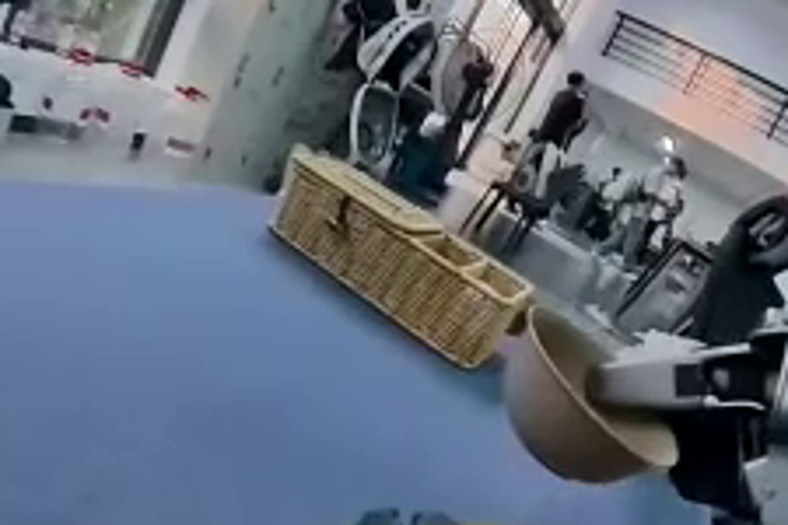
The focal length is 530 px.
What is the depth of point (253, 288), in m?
0.505
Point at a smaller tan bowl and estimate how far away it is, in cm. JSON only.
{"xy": [569, 439], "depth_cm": 25.4}
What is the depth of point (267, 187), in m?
3.467
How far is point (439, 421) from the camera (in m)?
0.443
